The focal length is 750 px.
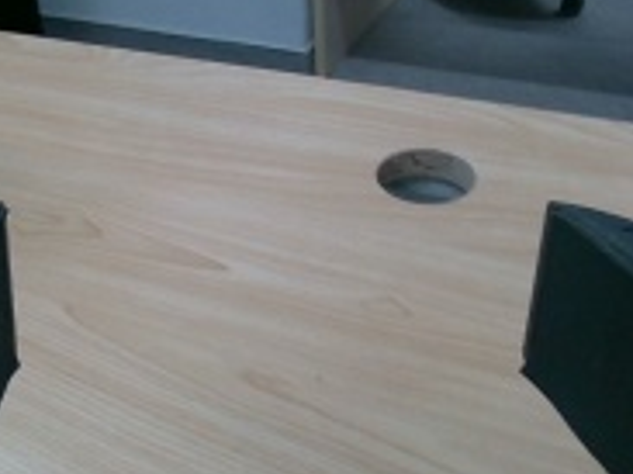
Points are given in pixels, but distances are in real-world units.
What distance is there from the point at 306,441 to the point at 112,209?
0.17 meters

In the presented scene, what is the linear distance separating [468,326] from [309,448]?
87 millimetres

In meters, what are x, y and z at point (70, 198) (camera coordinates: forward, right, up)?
(0.392, -0.133, 0.020)

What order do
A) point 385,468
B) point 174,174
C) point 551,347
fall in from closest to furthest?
1. point 551,347
2. point 385,468
3. point 174,174

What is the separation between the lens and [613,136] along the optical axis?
0.42 m

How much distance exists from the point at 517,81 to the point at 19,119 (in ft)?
4.60

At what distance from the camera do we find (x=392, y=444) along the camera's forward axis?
274 millimetres

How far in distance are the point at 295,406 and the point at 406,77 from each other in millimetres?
1506

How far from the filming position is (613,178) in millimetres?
396

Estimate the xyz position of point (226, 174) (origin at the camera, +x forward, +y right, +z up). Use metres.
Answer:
(0.406, -0.050, 0.034)

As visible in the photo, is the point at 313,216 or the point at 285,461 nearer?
the point at 285,461

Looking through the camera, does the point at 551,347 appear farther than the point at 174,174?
No

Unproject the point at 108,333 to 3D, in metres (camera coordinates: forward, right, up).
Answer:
(0.315, -0.089, -0.042)

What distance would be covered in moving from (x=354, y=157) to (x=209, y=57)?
4.728 feet

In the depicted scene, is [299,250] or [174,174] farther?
[174,174]

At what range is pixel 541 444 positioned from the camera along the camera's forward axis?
0.901 ft

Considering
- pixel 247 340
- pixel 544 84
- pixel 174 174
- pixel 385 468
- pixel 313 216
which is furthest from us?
pixel 544 84

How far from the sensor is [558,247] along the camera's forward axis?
9.6 centimetres

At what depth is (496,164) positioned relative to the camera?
40.7 cm

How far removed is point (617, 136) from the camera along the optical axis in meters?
0.42

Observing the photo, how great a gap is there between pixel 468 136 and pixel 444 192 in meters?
0.05

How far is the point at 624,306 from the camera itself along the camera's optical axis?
8.6 centimetres

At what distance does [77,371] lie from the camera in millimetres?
298
